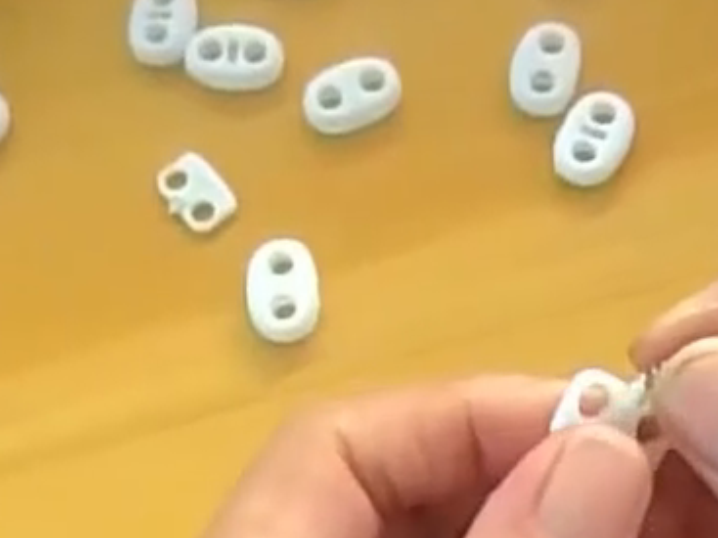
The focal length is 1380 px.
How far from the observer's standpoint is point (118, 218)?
12.22 inches

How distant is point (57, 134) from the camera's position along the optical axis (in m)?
0.319

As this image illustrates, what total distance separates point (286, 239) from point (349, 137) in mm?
31

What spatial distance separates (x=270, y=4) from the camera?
329mm

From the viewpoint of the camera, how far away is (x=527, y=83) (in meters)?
0.310

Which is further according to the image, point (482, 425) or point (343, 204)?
point (343, 204)

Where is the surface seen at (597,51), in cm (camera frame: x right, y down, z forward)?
(5.5, -5.0, 31.8)

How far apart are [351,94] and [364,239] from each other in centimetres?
3.4

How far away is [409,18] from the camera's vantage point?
1.066 ft

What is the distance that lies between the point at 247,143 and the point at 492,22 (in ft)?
0.209

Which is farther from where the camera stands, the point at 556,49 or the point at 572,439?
the point at 556,49

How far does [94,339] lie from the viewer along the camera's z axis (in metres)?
0.302

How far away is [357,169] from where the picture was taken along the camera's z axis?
0.312 meters

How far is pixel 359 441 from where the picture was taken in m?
0.194

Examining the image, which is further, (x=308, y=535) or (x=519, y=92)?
(x=519, y=92)

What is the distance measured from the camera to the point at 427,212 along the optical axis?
30.7 centimetres

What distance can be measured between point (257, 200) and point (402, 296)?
40mm

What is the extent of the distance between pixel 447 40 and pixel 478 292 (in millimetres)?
63

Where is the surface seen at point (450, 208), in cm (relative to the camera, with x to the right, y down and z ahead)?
(2.1, -1.3, 30.7)

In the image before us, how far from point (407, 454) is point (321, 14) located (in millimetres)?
159

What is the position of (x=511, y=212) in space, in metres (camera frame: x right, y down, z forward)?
(0.034, -0.013, 0.305)
